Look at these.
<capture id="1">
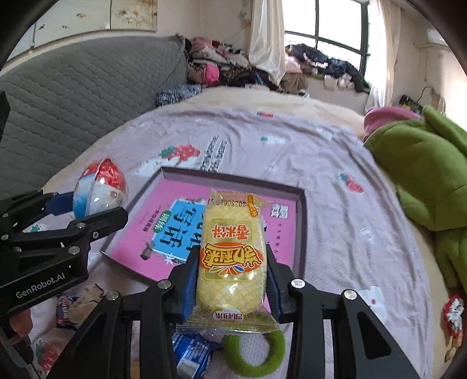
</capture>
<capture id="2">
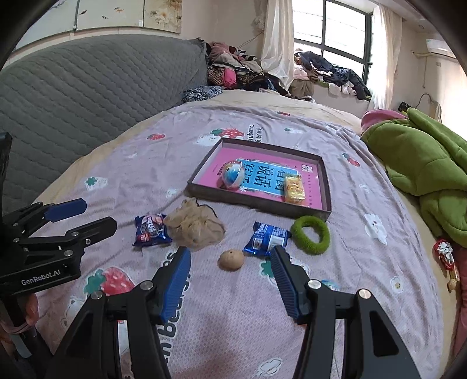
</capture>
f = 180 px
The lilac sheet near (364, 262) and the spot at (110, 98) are 105.3 cm apart.
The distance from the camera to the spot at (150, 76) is 78.0 cm.
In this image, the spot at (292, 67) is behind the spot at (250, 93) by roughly 43.6 cm.
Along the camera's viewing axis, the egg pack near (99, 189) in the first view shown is 10.8 cm out.
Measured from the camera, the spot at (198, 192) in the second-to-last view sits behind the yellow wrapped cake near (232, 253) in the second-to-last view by 24.9 cm.
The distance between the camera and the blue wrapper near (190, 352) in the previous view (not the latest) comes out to 14.0 cm.
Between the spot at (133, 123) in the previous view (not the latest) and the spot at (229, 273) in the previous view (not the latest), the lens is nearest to the spot at (229, 273) in the previous view (not the latest).
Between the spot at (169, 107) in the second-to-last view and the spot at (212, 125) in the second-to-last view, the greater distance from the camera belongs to the spot at (169, 107) in the second-to-last view.
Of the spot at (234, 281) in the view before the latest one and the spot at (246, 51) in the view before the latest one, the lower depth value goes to the spot at (234, 281) in the view before the latest one.
